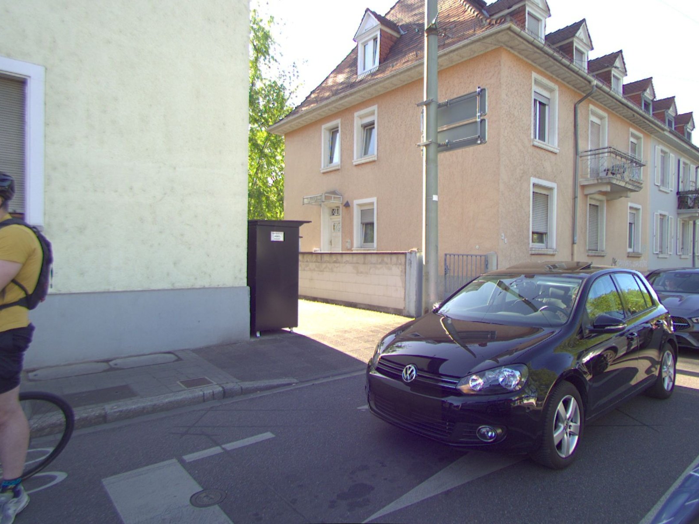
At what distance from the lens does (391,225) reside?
606 inches

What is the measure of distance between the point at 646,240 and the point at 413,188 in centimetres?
1269

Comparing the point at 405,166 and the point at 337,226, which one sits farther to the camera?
the point at 337,226

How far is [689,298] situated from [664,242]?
18.0 m

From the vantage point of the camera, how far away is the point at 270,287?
750 cm

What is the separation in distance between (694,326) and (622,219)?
493 inches

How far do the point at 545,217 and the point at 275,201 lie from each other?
59.6ft

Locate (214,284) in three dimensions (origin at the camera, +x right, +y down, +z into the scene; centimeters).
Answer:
(-215, 34, 691)

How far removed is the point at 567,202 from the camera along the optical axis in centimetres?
1453

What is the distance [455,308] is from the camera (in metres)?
4.62

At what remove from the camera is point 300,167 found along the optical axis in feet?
65.4

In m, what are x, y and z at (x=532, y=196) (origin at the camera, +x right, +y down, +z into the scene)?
(5.56, -1.93, 13.10)

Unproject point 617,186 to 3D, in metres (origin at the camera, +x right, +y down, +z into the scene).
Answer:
(10.18, -2.75, 16.27)

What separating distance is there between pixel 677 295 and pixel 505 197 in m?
5.37

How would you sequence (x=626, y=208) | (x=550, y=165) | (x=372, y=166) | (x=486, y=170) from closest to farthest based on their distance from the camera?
1. (x=486, y=170)
2. (x=550, y=165)
3. (x=372, y=166)
4. (x=626, y=208)

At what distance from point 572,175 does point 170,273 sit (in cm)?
1363

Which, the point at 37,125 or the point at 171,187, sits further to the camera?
the point at 171,187

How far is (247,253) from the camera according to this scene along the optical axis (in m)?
7.23

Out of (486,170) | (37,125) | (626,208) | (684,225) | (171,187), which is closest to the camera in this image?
(37,125)

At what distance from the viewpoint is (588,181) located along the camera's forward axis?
15446mm

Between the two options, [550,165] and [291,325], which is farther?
[550,165]

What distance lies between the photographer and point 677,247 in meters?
22.6

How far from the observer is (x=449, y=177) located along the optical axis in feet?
44.0
